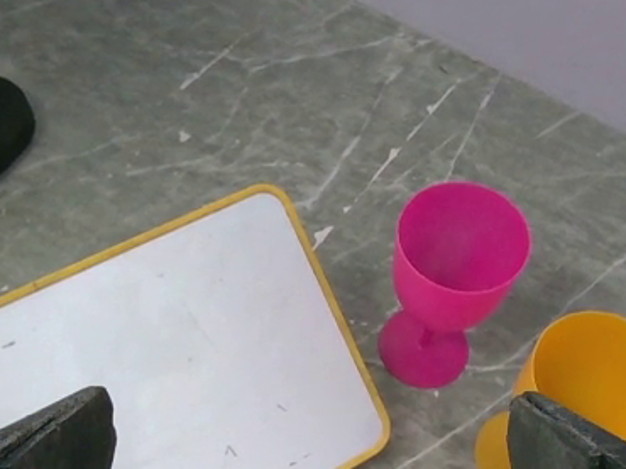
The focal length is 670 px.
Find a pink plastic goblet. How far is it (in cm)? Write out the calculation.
Position in the image: (464, 242)
Edges: (394, 253), (492, 311)
Span in pixels = √((492 − 394)² + (311 − 253)²) = 114 px
Real span ≈ 7.2 cm
Depth = focal length × real span ÷ span in pixels = 670 × 7.2 ÷ 114 = 42.3 cm
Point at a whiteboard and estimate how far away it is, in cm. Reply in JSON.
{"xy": [208, 325], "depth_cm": 44.8}
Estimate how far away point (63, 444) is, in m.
0.118
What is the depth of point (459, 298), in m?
0.400
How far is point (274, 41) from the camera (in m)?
0.718
